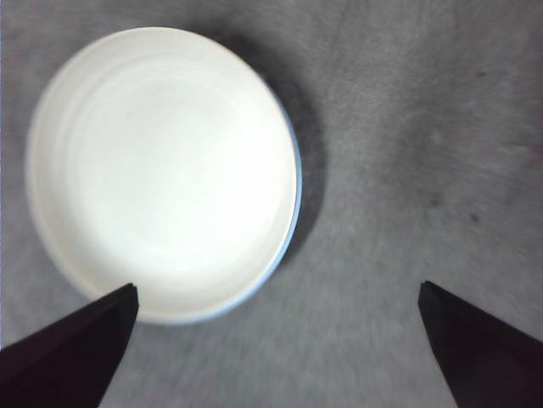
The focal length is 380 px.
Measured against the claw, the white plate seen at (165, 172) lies left.
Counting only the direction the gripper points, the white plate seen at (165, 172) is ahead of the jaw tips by 173 mm.
